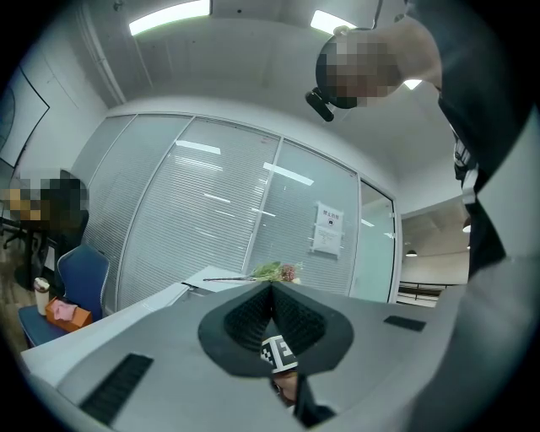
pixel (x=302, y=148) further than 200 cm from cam No.
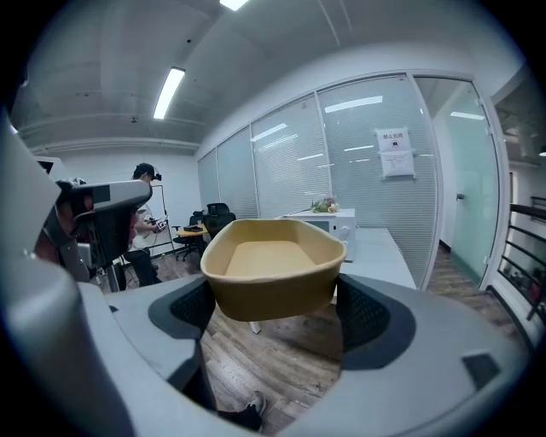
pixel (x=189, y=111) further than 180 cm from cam Yes.
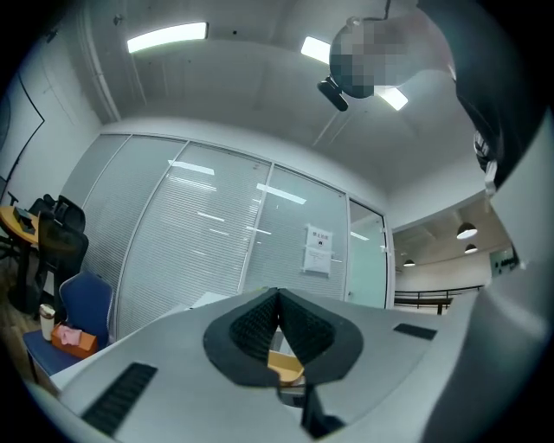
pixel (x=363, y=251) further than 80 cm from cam Yes.
